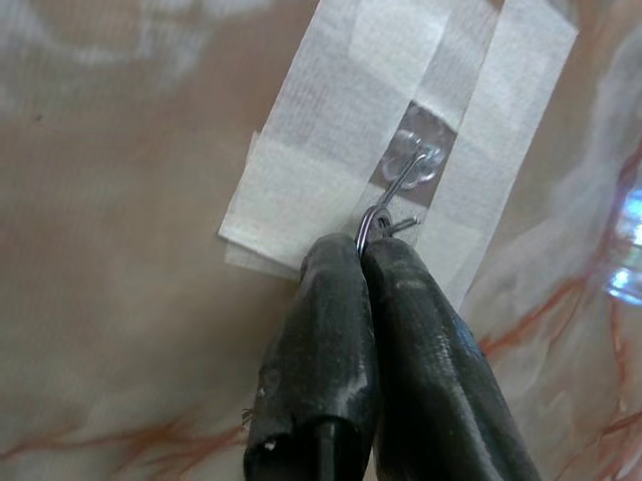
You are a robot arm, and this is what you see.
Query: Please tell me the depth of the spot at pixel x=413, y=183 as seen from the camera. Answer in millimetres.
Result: 117
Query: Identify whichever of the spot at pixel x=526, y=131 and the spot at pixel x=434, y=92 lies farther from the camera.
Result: spot at pixel x=526, y=131
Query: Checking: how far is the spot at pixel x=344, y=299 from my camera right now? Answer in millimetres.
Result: 64
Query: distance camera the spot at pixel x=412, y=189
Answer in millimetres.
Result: 117
